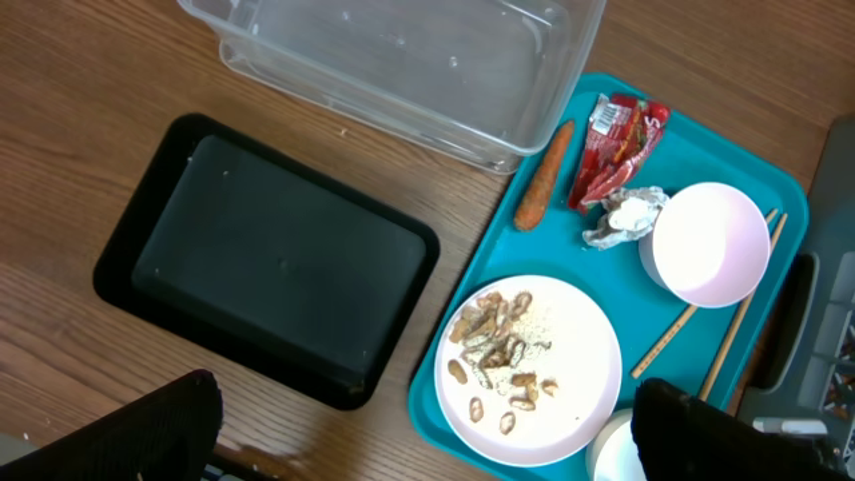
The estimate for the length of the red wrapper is 117 millimeters.
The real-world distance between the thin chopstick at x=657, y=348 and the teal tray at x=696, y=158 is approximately 206 millimeters.
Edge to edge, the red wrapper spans 59 millimeters.
